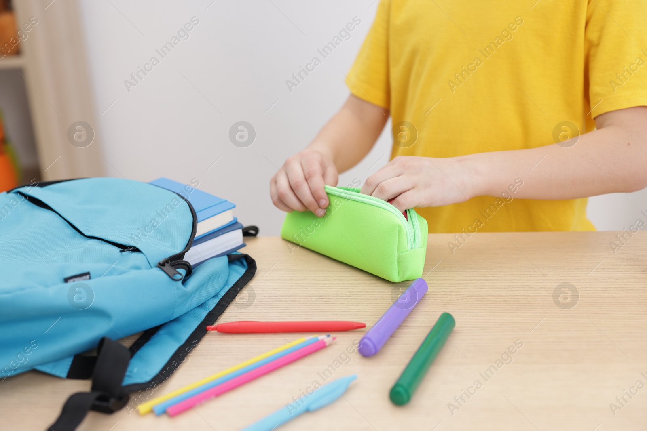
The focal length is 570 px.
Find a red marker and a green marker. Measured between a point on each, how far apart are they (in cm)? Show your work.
Red marker: pixel (285, 327), depth ≈ 49.9 cm
Green marker: pixel (422, 360), depth ≈ 44.2 cm
Difference in the image plane ≈ 11.2 cm
Depth difference = 49.9 - 44.2 = 5.7 cm
Straight-line distance = √(difference in the image plane² + depth difference²) = √(11.2² + 5.7²) = 12.6 cm
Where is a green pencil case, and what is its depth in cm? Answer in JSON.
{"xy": [362, 234], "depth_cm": 59.8}
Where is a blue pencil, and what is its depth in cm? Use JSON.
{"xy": [231, 375], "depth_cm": 43.9}
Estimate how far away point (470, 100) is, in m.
0.83
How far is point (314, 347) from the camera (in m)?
0.47
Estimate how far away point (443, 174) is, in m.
0.63
